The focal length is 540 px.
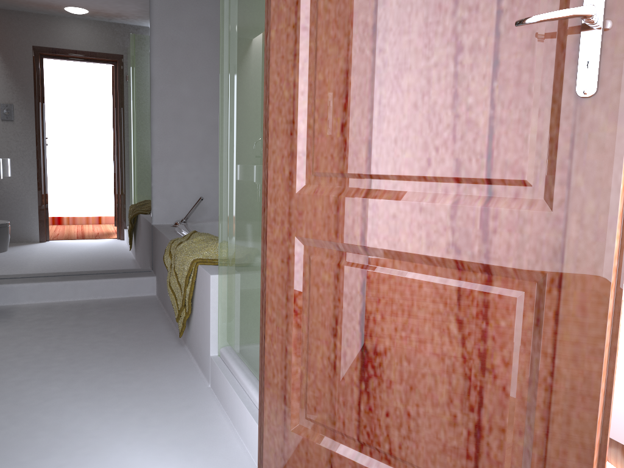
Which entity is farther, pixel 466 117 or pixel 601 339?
pixel 466 117

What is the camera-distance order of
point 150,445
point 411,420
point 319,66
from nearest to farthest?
1. point 411,420
2. point 319,66
3. point 150,445

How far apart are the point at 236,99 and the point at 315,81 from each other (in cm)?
91

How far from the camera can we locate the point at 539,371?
81cm

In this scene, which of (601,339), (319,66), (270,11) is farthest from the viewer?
(270,11)

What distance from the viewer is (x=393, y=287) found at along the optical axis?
0.97 m

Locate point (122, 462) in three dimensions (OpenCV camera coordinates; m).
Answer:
(-0.56, 0.67, 1.59)

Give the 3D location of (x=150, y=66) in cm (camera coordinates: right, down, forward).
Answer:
(-107, -111, 357)

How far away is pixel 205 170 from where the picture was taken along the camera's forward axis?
12.5 feet

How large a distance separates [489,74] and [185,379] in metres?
1.80

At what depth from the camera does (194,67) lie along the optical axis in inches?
145

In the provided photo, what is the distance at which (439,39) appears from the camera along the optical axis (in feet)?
2.88

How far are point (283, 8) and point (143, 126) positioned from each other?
8.91 feet

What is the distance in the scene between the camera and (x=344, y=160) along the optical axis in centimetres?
102

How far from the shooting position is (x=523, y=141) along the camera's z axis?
0.80m

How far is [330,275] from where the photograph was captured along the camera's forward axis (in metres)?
1.07

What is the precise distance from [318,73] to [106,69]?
2.84 m

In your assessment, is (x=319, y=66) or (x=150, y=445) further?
(x=150, y=445)

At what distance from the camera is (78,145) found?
3.44 m

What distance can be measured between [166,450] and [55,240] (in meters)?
2.24

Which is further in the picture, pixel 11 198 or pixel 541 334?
pixel 11 198

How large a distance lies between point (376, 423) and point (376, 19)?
74cm

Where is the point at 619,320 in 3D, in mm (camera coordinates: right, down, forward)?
(429, 121, 753)
